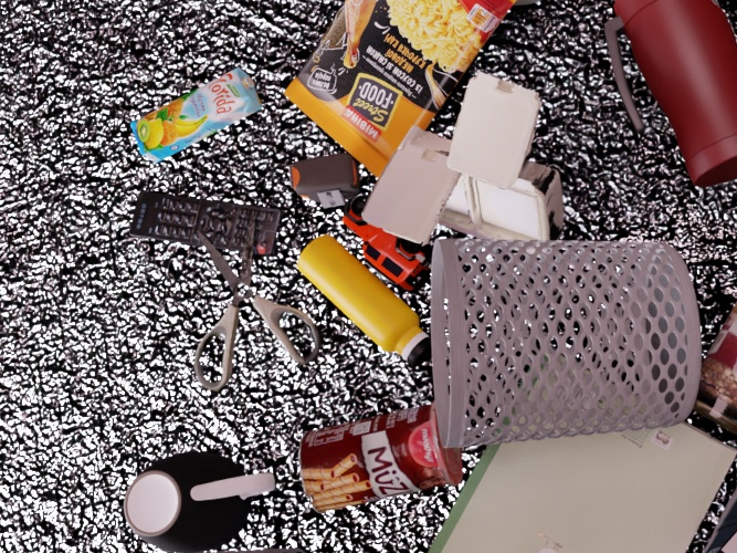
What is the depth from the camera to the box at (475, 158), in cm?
81.8
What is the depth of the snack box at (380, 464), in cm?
84.5
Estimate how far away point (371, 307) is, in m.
0.878
